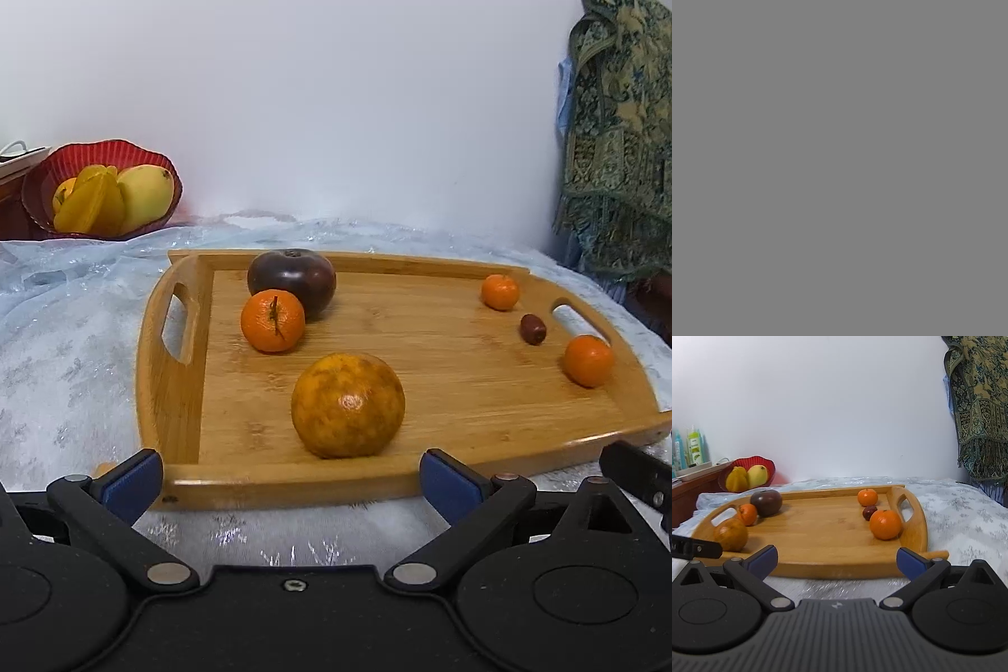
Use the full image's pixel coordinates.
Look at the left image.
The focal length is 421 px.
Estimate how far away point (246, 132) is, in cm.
59.9
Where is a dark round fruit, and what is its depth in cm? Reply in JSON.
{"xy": [292, 278], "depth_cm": 28.4}
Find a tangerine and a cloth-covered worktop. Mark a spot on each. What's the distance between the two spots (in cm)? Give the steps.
Tangerine: at (272, 321), depth ≈ 25.7 cm
Cloth-covered worktop: at (16, 379), depth ≈ 25.0 cm
Gap in the image plane ≈ 18.8 cm
Depth gap = 25.7 - 25.0 = 0.7 cm
Straight-line distance = sqrt(gap in the image plane^2 + depth gap^2) = sqrt(18.8^2 + 0.7^2) = 18.8 cm
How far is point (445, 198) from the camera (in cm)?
68.7
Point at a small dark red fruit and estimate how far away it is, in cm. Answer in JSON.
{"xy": [533, 329], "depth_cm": 30.4}
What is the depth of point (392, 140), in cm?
62.5
